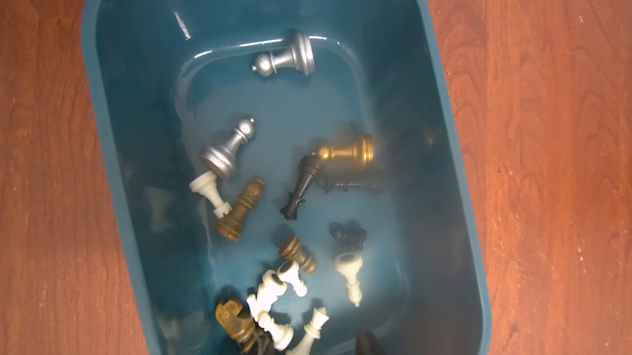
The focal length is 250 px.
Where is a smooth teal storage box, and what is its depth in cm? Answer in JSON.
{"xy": [178, 31], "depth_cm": 15.0}
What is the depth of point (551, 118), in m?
0.224
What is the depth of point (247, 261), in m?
0.174
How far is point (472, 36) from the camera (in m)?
0.214
